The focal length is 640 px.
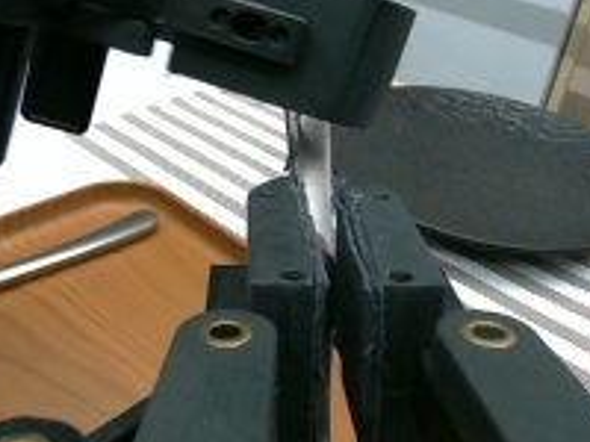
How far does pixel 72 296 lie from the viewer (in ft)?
0.939

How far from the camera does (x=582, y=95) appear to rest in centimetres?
147.6

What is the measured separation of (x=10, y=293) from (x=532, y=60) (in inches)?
54.84

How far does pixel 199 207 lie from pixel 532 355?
308mm

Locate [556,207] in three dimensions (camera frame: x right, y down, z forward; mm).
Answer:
(154, -8, 389)

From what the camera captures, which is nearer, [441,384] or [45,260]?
[441,384]

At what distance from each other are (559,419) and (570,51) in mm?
1525

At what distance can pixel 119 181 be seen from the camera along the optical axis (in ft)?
1.145

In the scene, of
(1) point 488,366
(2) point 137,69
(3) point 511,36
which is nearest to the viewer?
(1) point 488,366

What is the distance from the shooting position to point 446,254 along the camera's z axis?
0.352 meters

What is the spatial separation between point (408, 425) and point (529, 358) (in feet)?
0.068

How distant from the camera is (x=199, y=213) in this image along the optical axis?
1.103 feet

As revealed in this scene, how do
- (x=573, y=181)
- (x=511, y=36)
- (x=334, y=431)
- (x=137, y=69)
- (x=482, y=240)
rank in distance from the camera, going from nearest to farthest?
(x=334, y=431), (x=482, y=240), (x=573, y=181), (x=137, y=69), (x=511, y=36)

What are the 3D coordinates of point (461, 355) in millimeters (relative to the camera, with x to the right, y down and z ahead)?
(16, 13, 65)

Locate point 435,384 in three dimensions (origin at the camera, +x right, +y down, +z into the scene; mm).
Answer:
(14, 17, 68)

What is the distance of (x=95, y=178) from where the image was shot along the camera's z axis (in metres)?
0.376

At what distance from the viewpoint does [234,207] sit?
367 millimetres

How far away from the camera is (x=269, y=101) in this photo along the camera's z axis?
0.114 meters

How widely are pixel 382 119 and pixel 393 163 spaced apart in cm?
5.3

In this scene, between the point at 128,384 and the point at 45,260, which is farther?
the point at 45,260

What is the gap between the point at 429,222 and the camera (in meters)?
0.348

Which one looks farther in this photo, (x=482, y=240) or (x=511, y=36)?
(x=511, y=36)

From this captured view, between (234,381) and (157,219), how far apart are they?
290 mm
